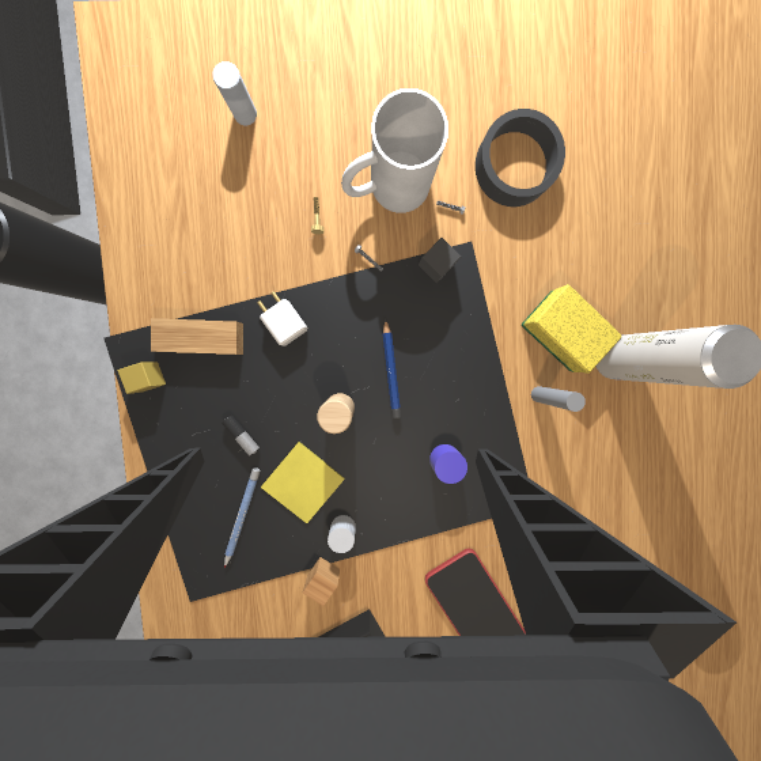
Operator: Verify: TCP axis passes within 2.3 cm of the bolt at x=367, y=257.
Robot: yes
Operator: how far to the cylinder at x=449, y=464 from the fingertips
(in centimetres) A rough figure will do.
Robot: 29
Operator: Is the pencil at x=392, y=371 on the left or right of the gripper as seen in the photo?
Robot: right
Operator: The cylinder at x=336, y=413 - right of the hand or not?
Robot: no
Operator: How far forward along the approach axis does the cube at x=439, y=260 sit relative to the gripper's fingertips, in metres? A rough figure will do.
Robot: 0.29
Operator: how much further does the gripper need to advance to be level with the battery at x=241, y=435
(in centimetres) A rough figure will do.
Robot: 22
